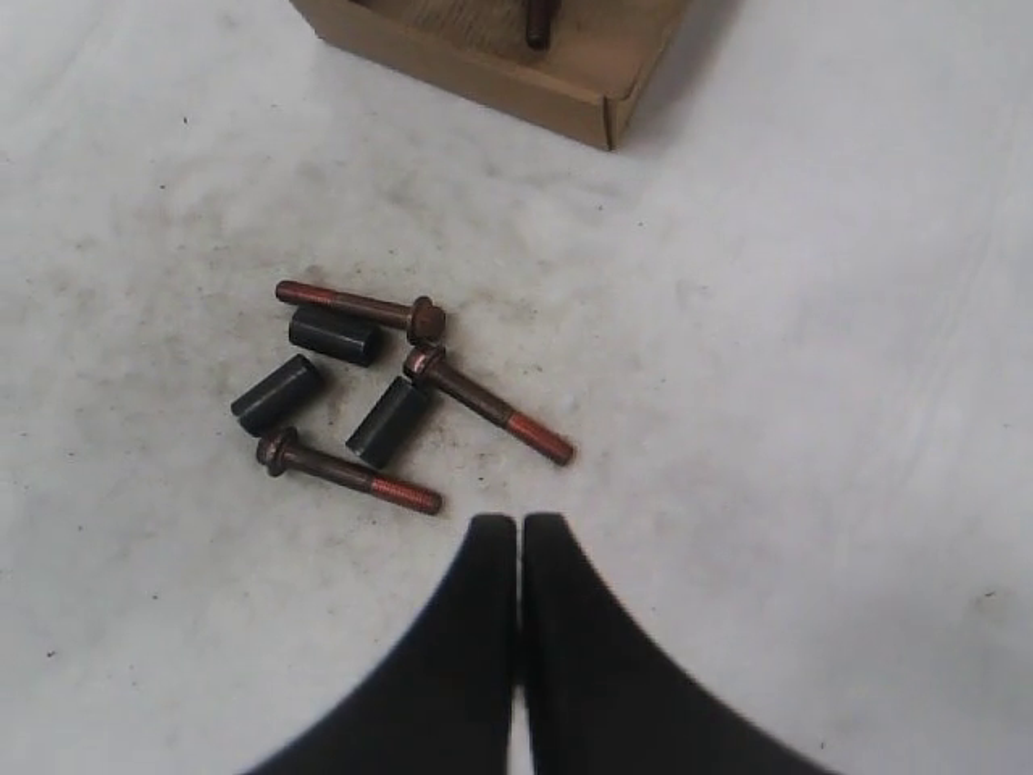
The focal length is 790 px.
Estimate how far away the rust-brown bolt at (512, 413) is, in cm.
30.4
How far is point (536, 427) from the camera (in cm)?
30.1
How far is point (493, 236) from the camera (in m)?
0.331
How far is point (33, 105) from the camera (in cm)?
38.0
